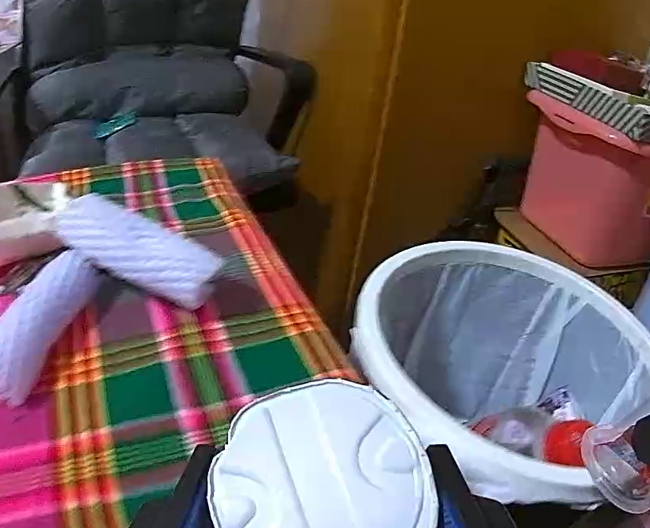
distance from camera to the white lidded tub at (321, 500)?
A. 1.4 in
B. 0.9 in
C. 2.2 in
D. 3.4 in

D

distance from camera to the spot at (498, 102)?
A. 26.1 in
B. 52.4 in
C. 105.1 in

A

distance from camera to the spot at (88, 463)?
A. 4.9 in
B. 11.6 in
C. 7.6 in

C

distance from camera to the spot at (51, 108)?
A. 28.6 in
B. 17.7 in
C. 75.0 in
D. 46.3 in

A

